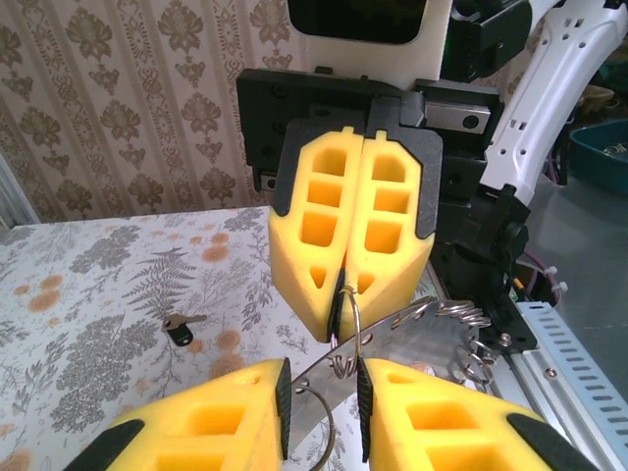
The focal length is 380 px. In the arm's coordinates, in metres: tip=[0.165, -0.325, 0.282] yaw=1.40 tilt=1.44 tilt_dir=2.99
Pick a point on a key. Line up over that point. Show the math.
Key: at (173, 319)
Going straight down, the gripper lands: below the image
Gap right in the image ≈ -0.211 m
Gap up in the image ≈ 0.279 m
Image right, in the arm's axes = (cos(yaw), sin(yaw)) = (cos(1.40), sin(1.40)) = (0.170, 0.985)
Image up, in the arm's axes = (-sin(yaw), cos(yaw)) = (-0.985, 0.170)
Move = gap right * image right + gap up * image up = -0.211 * (0.170, 0.985) + 0.279 * (-0.985, 0.170) = (-0.311, -0.160) m
Target = tip + move = (0.165, -0.325) + (-0.311, -0.160) = (-0.146, -0.485) m
Length of the move = sqrt((-0.311)^2 + (-0.160)^2) = 0.350 m
Lined up already (within 0.02 m)? 0.350 >= 0.02, so no
